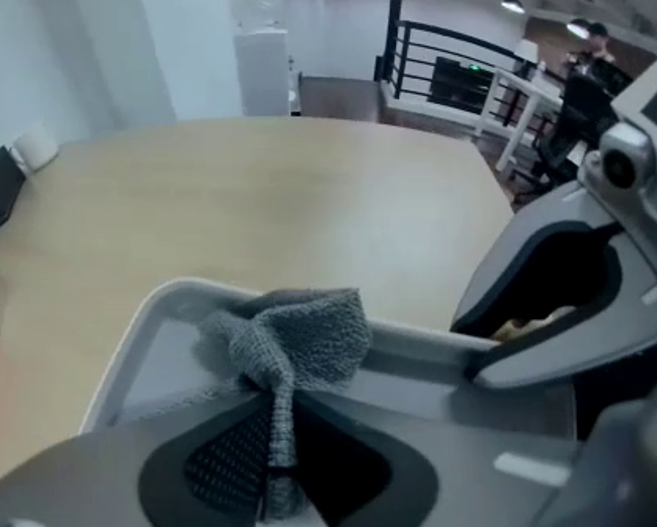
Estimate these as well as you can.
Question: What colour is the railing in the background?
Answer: Black.

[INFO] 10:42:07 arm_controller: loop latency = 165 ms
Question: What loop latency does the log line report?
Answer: The log line reports a loop latency of 165 ms.

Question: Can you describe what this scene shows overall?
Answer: A gripper is holding a knitted cloth over a shallow tray on a table with a pale top. Another robot gripper or arm part is visible on the right. In the background there is a black railing, a white table and a person.

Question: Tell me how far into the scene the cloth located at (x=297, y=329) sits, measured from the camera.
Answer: 11.5cm

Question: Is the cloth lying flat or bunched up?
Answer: The cloth is bunched up.

